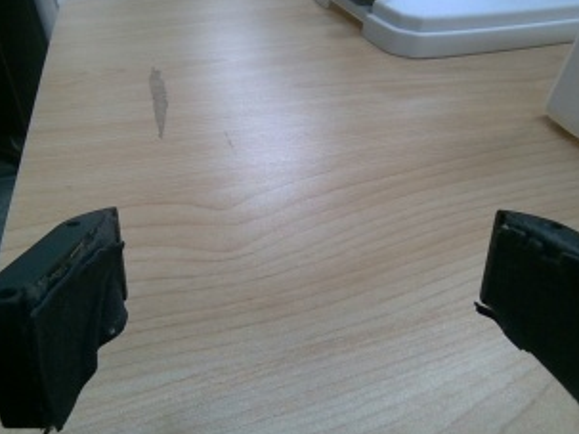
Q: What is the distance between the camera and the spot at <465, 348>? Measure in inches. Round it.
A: Approx. 6 inches.
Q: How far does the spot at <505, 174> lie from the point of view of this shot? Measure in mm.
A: Approx. 236 millimeters.
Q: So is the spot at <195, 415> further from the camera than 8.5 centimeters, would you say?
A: Yes.
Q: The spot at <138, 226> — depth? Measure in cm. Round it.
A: Approx. 19 centimeters.
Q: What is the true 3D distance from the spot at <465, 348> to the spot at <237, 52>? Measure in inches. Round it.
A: Approx. 11 inches.
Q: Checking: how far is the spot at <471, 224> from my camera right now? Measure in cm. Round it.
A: Approx. 20 centimeters.
